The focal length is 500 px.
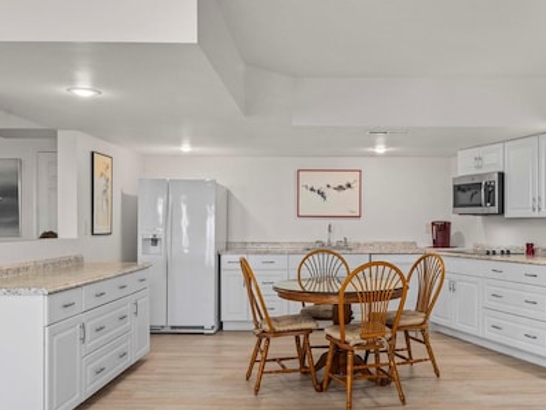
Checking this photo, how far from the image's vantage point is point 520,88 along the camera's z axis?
4.06 m

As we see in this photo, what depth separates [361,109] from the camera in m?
4.22

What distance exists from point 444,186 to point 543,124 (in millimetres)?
2106

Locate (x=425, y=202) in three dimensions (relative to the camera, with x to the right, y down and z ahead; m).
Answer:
(1.94, -0.03, 6.12)

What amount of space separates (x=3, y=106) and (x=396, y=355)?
343 cm

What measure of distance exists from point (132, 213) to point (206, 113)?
255 centimetres

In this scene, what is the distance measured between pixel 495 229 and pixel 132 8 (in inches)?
173

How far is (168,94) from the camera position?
10.9 ft

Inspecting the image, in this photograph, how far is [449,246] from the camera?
5.80 meters

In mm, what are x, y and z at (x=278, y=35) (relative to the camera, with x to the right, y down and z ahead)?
(48, -1100, 3319)

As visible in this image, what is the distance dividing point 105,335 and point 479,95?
137 inches

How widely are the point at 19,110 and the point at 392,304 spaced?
12.8 ft

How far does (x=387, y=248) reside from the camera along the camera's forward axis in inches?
232

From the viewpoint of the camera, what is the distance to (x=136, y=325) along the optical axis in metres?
4.11

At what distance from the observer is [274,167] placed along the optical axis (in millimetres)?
6259

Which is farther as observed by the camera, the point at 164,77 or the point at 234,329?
the point at 234,329

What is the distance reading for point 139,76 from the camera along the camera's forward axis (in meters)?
2.91

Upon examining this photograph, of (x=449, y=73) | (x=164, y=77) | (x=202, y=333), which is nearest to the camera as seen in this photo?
(x=164, y=77)

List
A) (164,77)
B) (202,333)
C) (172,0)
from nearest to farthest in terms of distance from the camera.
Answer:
(172,0) < (164,77) < (202,333)

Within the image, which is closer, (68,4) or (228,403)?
(68,4)

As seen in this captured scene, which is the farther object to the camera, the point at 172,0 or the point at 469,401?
the point at 469,401

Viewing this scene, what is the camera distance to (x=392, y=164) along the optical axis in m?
6.17

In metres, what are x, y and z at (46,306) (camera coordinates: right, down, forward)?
(-1.20, 0.55, 2.82)
